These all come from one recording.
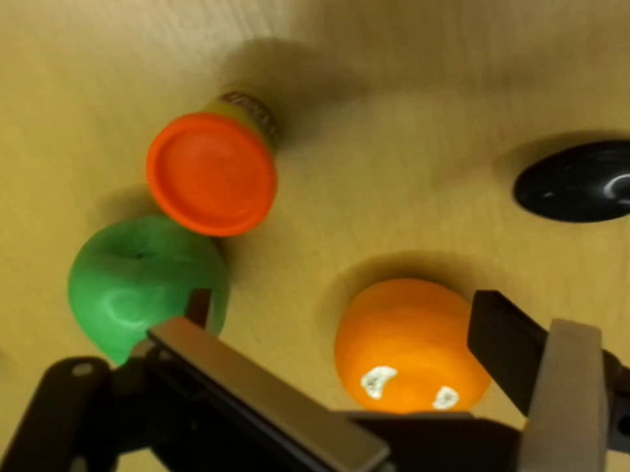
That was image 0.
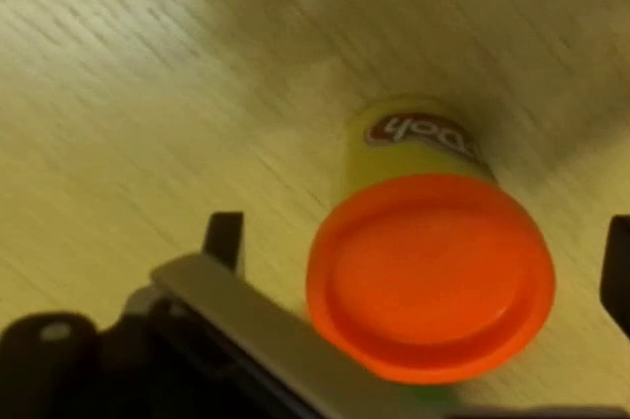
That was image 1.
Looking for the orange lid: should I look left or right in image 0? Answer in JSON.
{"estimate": "left"}

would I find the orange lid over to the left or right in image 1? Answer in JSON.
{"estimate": "right"}

